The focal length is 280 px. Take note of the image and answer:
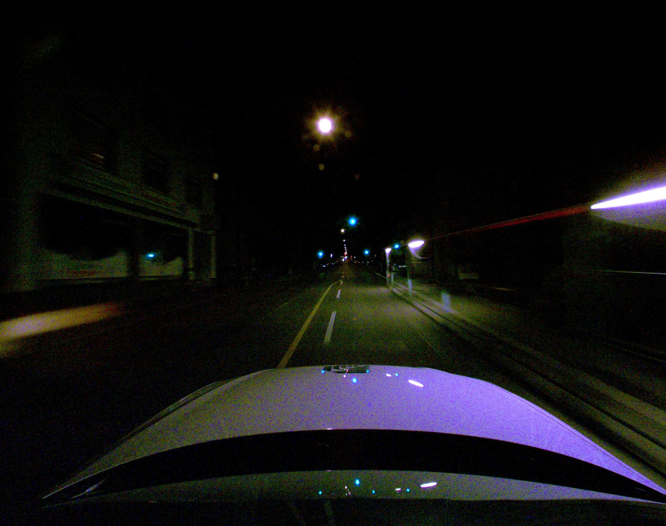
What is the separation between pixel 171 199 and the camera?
43.5 ft

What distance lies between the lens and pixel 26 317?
7.43m

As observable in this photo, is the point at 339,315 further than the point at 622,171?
No

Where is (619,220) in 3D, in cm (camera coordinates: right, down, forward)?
(1667, -243, 1582)

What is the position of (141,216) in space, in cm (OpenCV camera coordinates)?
(-757, -182, 1152)

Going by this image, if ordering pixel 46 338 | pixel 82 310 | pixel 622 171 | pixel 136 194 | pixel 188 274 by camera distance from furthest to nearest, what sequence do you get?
pixel 622 171 → pixel 188 274 → pixel 136 194 → pixel 82 310 → pixel 46 338

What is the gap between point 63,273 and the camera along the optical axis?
28.2 feet

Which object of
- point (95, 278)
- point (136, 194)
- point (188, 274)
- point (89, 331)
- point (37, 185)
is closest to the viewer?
point (89, 331)

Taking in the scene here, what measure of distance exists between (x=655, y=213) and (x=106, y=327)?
26.0m

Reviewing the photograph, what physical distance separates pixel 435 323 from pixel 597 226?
648 inches

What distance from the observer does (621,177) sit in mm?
21170

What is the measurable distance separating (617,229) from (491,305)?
14201 mm

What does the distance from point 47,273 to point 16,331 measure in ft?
5.41

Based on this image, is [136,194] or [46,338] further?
[136,194]

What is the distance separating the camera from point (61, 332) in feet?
23.0

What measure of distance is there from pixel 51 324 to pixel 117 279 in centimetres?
284

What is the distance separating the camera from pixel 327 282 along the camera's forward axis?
782 inches

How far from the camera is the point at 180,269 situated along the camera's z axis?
1433 cm

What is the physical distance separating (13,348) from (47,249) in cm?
351

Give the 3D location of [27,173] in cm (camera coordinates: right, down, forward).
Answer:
(-781, -226, 753)

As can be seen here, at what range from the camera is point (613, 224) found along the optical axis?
51.7ft

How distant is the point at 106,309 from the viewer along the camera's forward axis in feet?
32.2

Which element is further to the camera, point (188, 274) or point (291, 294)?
point (188, 274)
